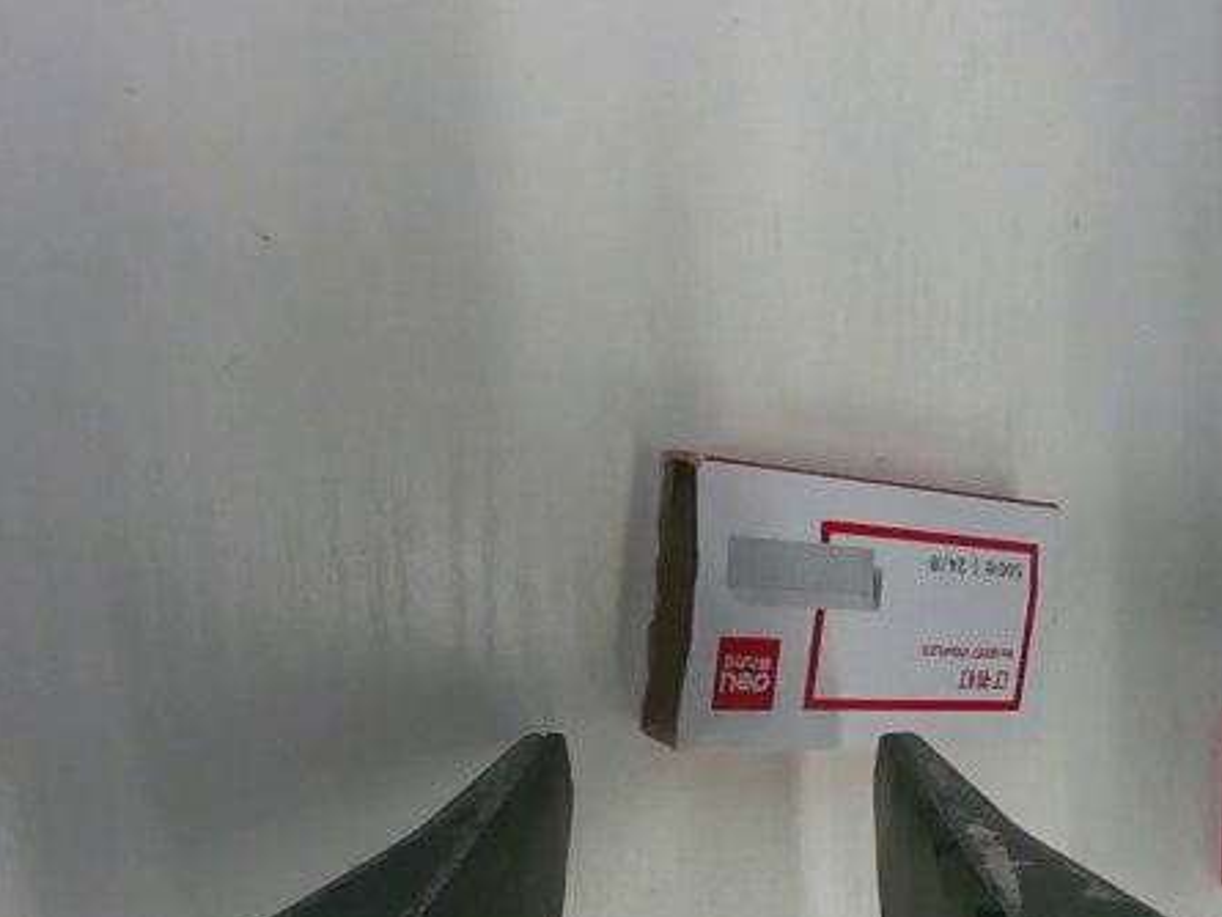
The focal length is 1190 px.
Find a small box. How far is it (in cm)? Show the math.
Location: (858, 591)
Edges: (841, 745), (864, 479)
Span in the image = sqrt((864 - 841)^2 + (745 - 479)^2) = 267 px
True span ≈ 3.9 cm
Depth = focal length * true span / span in the image = 1190 * 3.9 / 267 = 17.4 cm
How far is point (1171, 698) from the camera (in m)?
0.228
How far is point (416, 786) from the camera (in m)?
0.148
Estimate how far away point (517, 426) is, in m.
0.151
